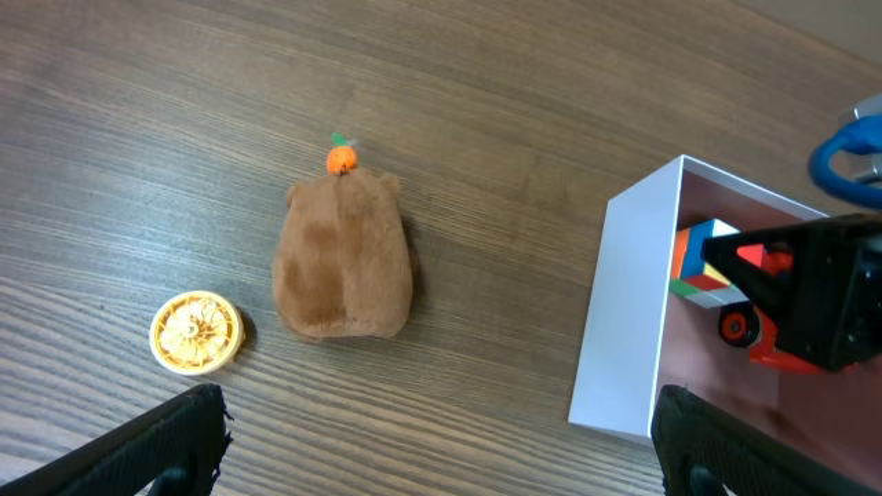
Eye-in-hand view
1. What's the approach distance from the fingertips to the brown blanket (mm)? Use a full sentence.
I'd need a view that shows the brown blanket, and this one doesn't.
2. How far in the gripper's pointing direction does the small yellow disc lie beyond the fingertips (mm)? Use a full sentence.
Along the gripper's pointing direction, the small yellow disc lies ahead of the fingertips by 150 mm.
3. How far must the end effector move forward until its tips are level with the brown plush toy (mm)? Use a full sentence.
The approach-axis offset between the TCP and the brown plush toy is 151 mm.
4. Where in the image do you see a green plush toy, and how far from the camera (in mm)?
I can't answer that: there isn't a green plush toy in the photo.
